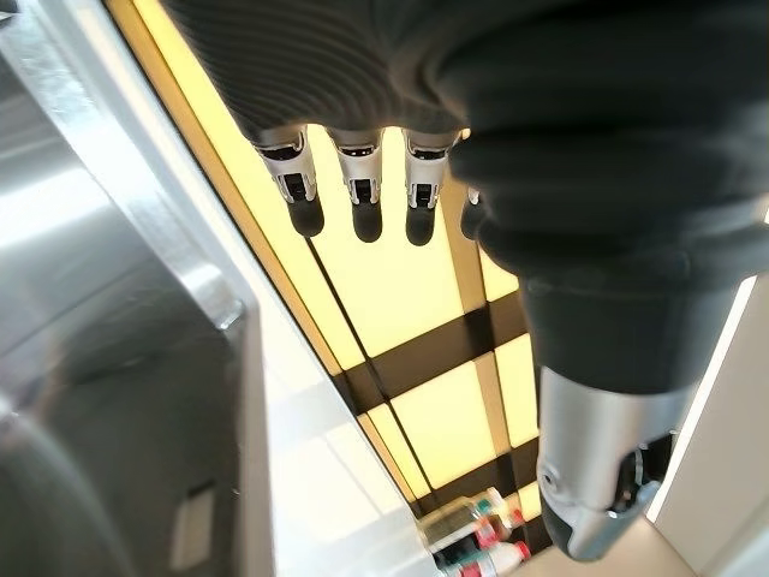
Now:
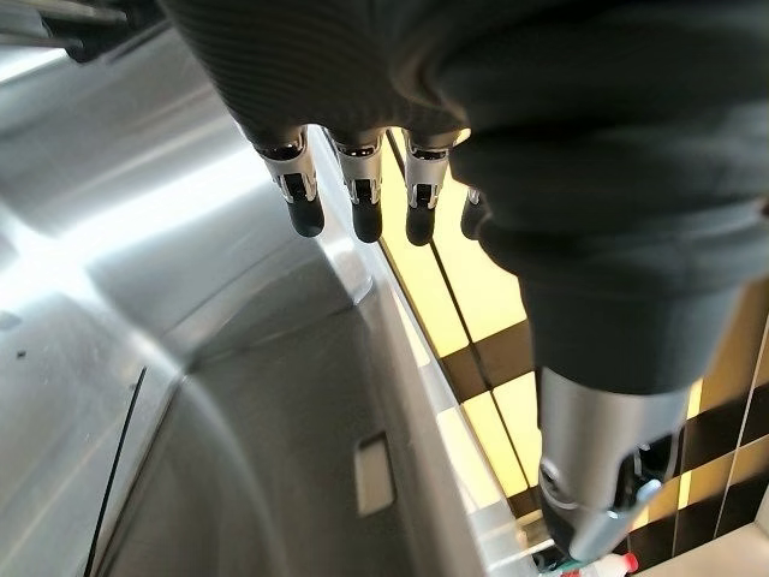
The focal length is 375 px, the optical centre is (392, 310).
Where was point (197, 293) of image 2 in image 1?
[25, 321]
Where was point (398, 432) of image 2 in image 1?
[226, 480]
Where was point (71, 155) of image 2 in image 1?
out of view
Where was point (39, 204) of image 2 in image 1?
out of view
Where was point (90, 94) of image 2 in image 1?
out of view
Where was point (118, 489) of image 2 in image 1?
out of view
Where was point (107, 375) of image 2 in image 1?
out of view
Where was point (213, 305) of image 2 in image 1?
[46, 334]
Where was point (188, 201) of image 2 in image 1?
[6, 222]
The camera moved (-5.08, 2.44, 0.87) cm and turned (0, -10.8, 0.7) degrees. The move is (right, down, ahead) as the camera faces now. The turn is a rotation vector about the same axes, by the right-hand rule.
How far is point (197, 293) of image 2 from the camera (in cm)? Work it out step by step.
Match in image 1: (25, 321)
Lens distortion: small
Without the rotation = (25, 321) rotated by (0, 10.8, -0.7) degrees = (143, 323)
Parallax in x = 143 - 197 = -54 px
Pixels from centre = 143 - 392 = -249 px
Depth = (focal length * move right - pixels from centre * move ahead) / parallax = (375 * (-5.08) - (-249) * 0.87) / (-54) = (-1905 - (-216.63)) / (-54) = -1688.37 / (-54) = 31.3 cm
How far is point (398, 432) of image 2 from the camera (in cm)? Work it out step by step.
Match in image 1: (226, 480)
Lens distortion: small
Without the rotation = (226, 480) rotated by (0, 10.8, -0.7) degrees = (307, 471)
Parallax in x = 307 - 398 = -91 px
Pixels from centre = 307 - 392 = -85 px
Depth = (focal length * move right - pixels from centre * move ahead) / parallax = (375 * (-5.08) - (-85) * 0.87) / (-91) = (-1905 - (-73.95)) / (-91) = -1831.05 / (-91) = 20.1 cm
